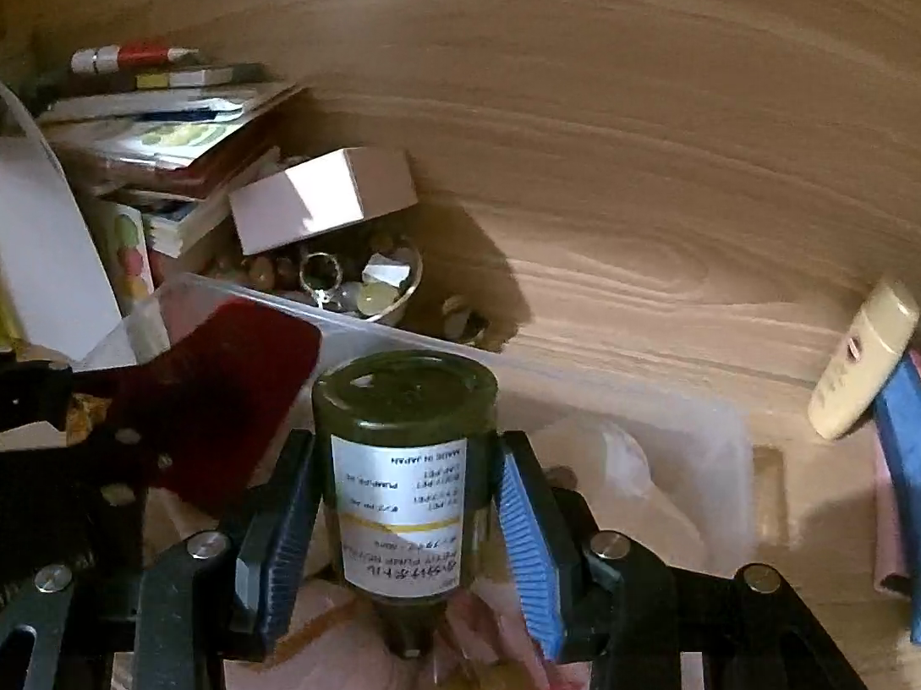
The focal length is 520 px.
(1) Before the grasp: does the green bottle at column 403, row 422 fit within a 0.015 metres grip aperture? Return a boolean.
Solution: false
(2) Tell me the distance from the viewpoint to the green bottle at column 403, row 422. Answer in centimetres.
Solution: 9.6
